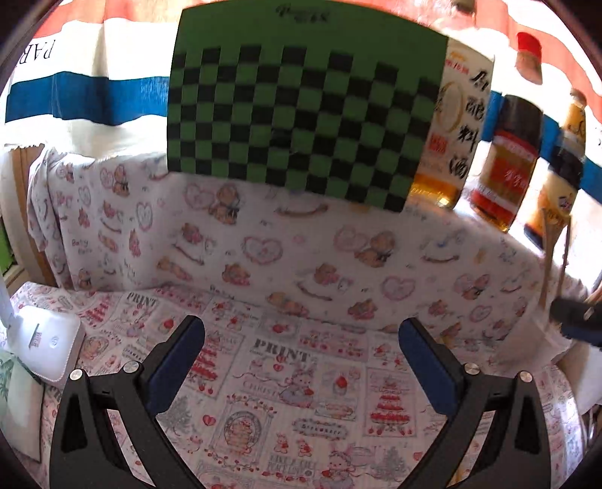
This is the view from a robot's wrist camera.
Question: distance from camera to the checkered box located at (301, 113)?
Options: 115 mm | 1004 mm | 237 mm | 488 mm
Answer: 115 mm

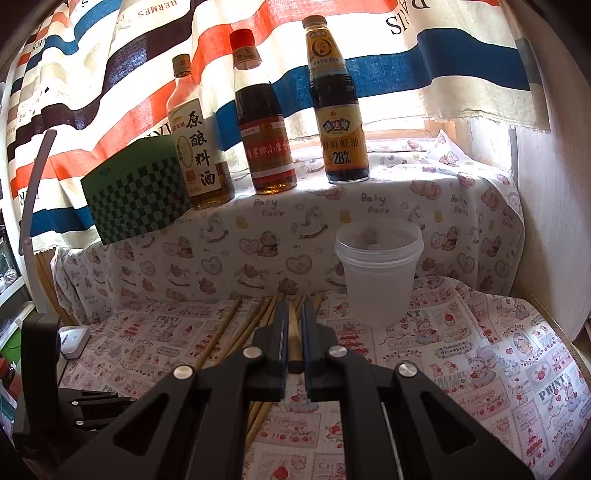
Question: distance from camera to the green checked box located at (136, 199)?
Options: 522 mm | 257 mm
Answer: 257 mm

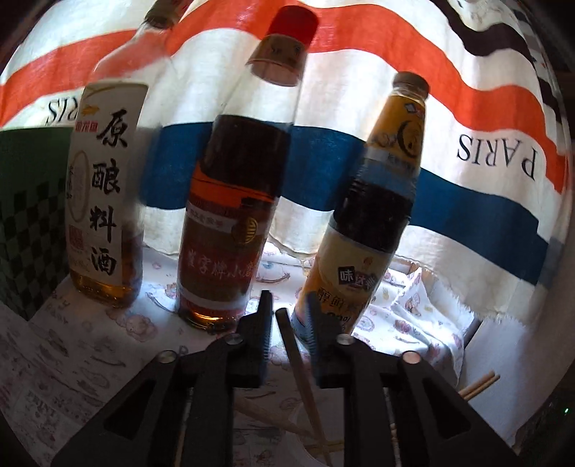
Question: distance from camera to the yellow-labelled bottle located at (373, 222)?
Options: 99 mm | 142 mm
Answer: 142 mm

